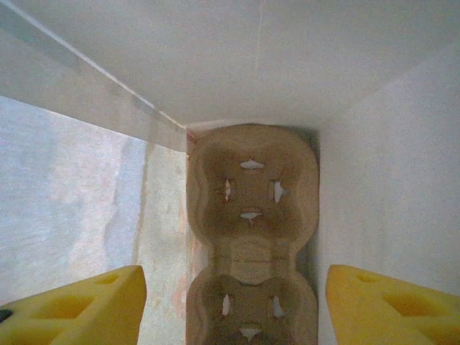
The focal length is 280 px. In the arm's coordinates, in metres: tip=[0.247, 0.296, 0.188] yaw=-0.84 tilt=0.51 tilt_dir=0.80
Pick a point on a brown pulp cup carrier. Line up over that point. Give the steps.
Brown pulp cup carrier: at (253, 179)
Where the gripper would land: (241, 221)
Gap right in the image ≈ 0.012 m
Gap up in the image ≈ 0.039 m
Image right, in the arm's axes = (cos(yaw), sin(yaw)) = (cos(-0.84), sin(-0.84)) = (0.667, -0.745)
Image up, in the arm's axes = (-sin(yaw), cos(yaw)) = (0.745, 0.667)
Move = gap right × image right + gap up × image up = 0.012 × (0.667, -0.745) + 0.039 × (0.745, 0.667) = (0.037, 0.017) m
Goal = tip + move = (0.247, 0.296) + (0.037, 0.017) = (0.284, 0.313) m
Length of the move = √(0.037² + 0.017²) = 0.041 m
Lined up to begin with (within 0.02 m)? 0.041 ≥ 0.02, so no
